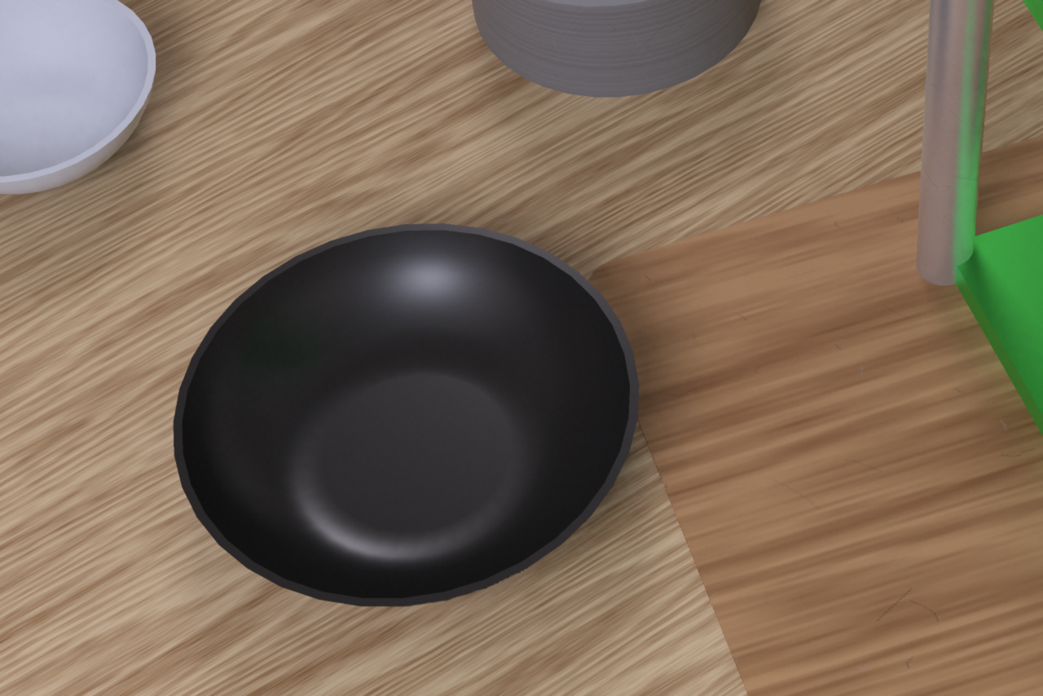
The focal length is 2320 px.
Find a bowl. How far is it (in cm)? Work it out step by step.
Position in the image: (406, 415)
Edges: (174, 450), (637, 380)
Size in the image = sqrt((637 - 174)**2 + (450 - 380)**2) = 468 px
Actual size ~ 15.3 cm
Depth = focal length * actual size / size in the image = 2320 * 15.3 / 468 = 75.8 cm
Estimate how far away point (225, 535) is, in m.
0.741
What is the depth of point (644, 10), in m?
0.845
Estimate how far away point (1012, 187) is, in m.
0.833
